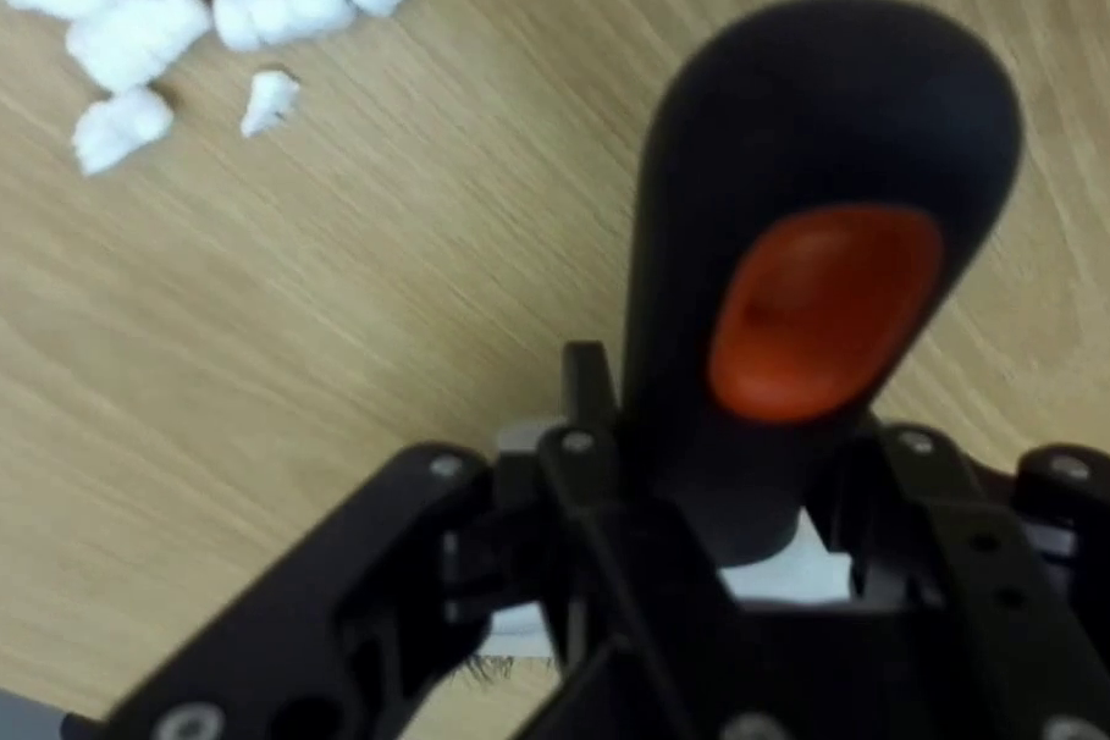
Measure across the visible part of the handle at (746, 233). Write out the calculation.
Physical span ~ 3.6 cm
Opposite edges: (642, 166), (913, 341)
Span in the image = sqrt((913 - 642)**2 + (341 - 166)**2) = 323 px
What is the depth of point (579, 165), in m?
0.240
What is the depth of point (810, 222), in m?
0.083
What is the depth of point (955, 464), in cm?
12.2
